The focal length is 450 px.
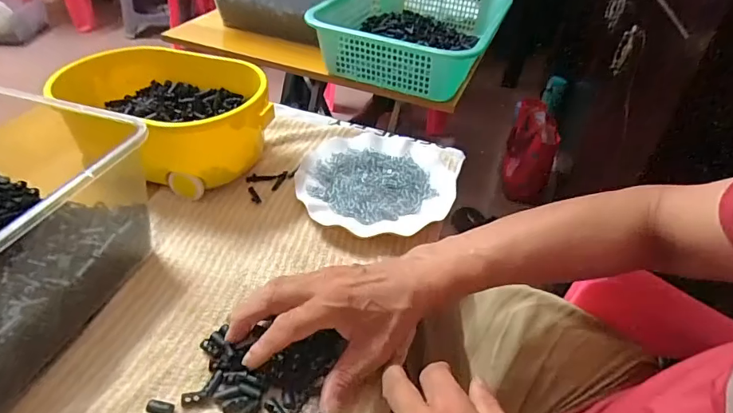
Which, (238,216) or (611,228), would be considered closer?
(611,228)

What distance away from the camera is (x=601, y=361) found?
433mm

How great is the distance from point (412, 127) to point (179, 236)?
3.881 feet

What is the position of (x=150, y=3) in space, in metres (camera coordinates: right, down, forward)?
(-0.977, -0.919, 2.007)

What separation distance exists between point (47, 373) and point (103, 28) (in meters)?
2.30

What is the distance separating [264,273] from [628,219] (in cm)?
33.6

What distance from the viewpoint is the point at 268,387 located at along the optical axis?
0.35 meters

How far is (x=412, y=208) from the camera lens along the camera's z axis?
0.51 metres

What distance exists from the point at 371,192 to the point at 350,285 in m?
0.19

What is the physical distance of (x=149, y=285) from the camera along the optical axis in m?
0.43

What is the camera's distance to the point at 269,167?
0.57 m

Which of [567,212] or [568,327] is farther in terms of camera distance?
[568,327]

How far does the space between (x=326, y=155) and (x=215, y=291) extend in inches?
8.42

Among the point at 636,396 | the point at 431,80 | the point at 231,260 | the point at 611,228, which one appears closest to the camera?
the point at 636,396

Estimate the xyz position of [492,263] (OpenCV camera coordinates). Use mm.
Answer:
(109, 48, 385)

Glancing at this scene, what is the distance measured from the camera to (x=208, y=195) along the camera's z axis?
20.41 inches

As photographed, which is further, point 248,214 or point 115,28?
point 115,28

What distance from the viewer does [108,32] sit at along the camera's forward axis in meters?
2.18

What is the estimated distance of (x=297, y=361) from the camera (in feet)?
1.23

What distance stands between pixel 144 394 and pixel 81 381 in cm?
5.2

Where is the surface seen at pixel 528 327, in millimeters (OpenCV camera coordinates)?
(169, 126, 469)

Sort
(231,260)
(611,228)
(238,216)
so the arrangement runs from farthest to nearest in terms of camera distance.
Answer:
(238,216) > (231,260) > (611,228)

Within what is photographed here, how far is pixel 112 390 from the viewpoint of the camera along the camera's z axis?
1.167 feet
